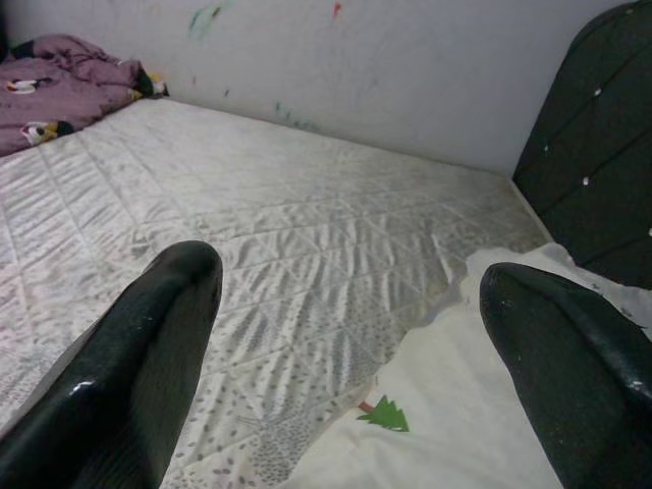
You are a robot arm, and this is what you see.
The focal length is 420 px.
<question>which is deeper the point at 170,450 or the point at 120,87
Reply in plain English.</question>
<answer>Looks like the point at 120,87.</answer>
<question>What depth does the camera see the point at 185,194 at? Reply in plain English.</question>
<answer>The depth is 36.1in.</answer>
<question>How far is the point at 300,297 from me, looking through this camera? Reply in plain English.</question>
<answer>27.2in from the camera.</answer>
